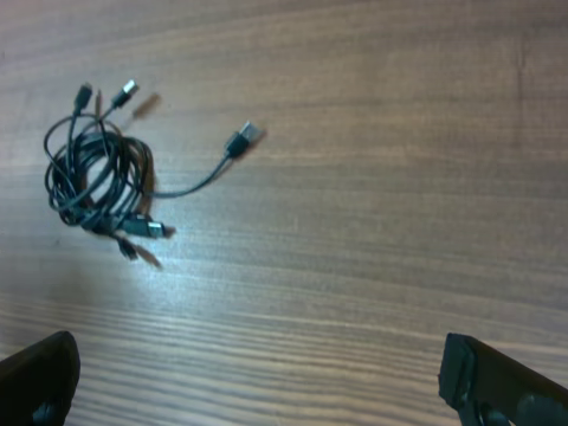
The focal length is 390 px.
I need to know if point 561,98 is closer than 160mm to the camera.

Nope.

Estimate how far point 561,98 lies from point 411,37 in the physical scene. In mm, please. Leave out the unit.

116

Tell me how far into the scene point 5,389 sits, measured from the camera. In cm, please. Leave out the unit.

6.6

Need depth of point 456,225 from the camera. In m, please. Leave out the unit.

0.264

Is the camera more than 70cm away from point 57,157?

Nope.

